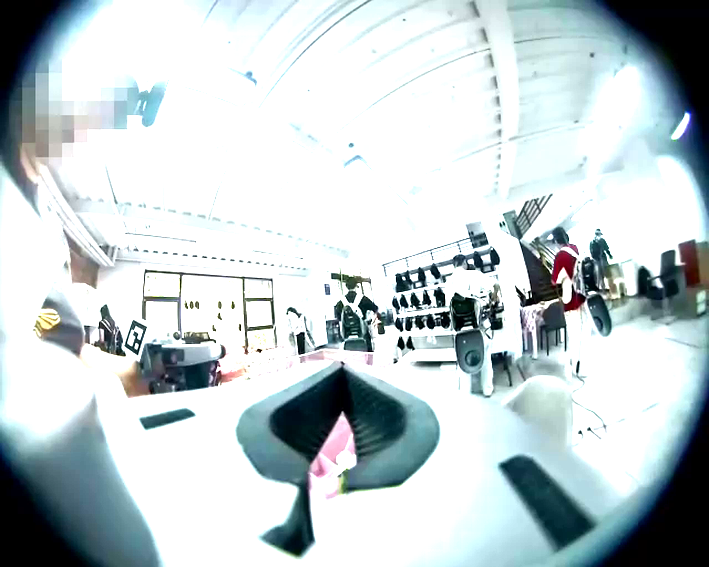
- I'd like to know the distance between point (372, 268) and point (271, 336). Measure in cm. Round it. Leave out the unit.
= 532
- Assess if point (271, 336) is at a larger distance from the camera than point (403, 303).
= Yep.
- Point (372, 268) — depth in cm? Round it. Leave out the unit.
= 795
